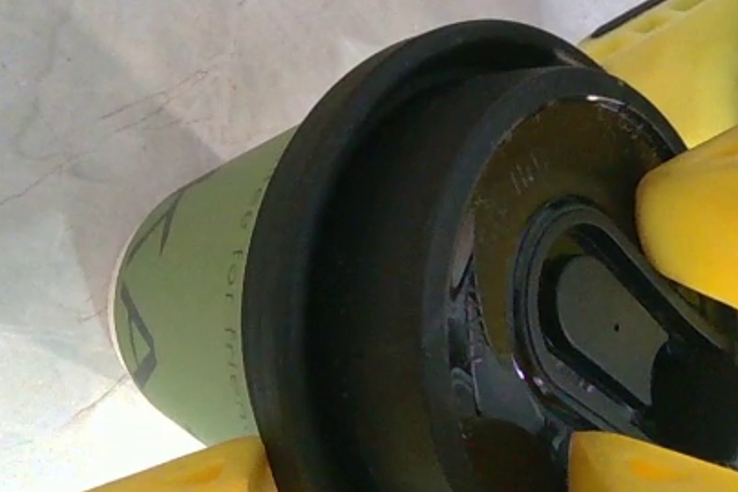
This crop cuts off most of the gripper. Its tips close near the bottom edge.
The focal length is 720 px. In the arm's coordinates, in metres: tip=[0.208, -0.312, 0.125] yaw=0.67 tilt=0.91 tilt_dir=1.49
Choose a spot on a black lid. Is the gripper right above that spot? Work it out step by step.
Black lid: pixel (371, 364)
Spot straight below the gripper: (421, 473)
Error right in the picture ≈ -0.015 m
Error up in the picture ≈ 0.015 m
Picture right, in the arm's axes = (cos(yaw), sin(yaw)) = (cos(0.67), sin(0.67)) = (0.784, 0.621)
Picture up, in the arm's axes = (-sin(yaw), cos(yaw)) = (-0.621, 0.784)
Move = error right × picture right + error up × picture up = -0.015 × (0.784, 0.621) + 0.015 × (-0.621, 0.784) = (-0.021, 0.002) m
Goal = tip + move = (0.208, -0.312) + (-0.021, 0.002) = (0.187, -0.310) m
Length of the move = √((-0.021)² + 0.002²) = 0.021 m
Lined up (within 0.02 m)? 0.021 ≥ 0.02, so no
